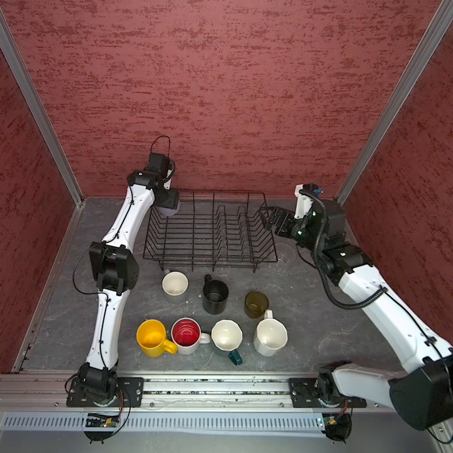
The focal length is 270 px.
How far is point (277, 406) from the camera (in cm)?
75.2
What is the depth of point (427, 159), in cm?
81.0
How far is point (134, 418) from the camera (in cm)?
71.7
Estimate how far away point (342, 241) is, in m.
0.590
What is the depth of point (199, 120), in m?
0.973
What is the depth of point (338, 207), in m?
0.576
